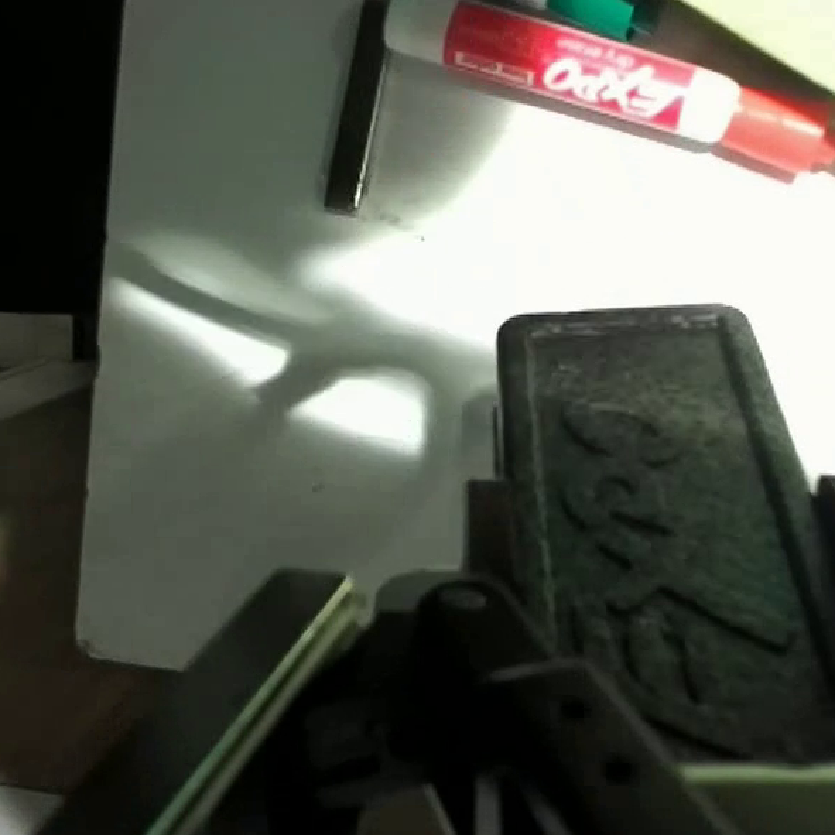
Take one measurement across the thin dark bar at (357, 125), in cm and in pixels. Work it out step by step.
Actual size ≈ 6.2 cm
Edge pixels: (340, 212), (382, 0)
Size in the image = √((382 − 340)² + (212 − 0)²) = 216 px
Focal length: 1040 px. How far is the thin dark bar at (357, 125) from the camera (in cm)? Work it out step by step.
Depth = focal length × actual size / size in the image = 1040 × 6.2 / 216 = 29.9 cm
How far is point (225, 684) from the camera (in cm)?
10.5
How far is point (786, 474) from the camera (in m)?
0.159
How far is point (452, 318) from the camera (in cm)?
29.3
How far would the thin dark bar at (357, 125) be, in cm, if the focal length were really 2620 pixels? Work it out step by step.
Depth = focal length × actual size / size in the image = 2620 × 6.2 / 216 = 75.2 cm
